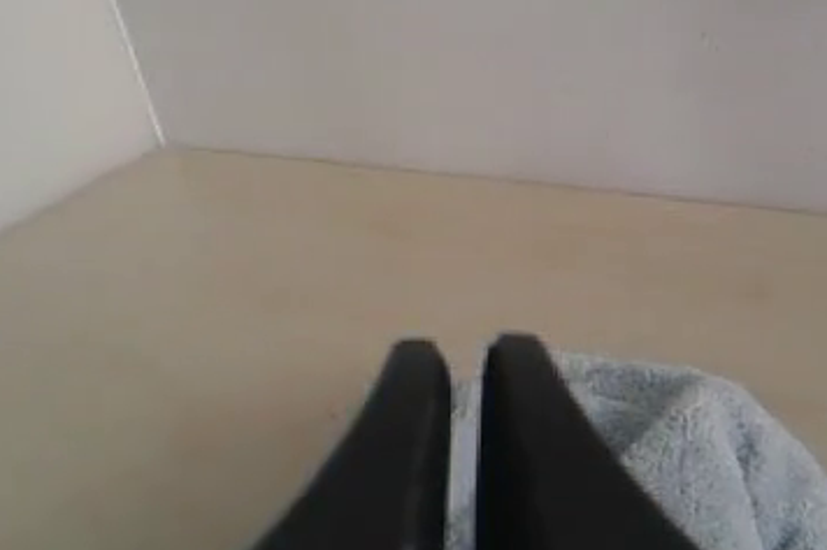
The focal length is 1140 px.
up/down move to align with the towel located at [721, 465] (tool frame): down: 7.2 in
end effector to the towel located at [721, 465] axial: 9.1 in
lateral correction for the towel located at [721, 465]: right
